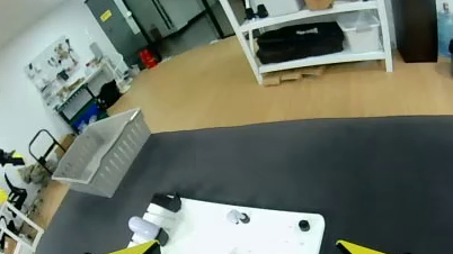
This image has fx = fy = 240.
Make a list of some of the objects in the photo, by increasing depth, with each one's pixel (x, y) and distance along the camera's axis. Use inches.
- white plastic bin: [101, 155]; 18.2 in
- white plastic bin: [361, 32]; 59.5 in
- white metal shelf: [345, 56]; 67.2 in
- black fabric bag: [283, 44]; 72.9 in

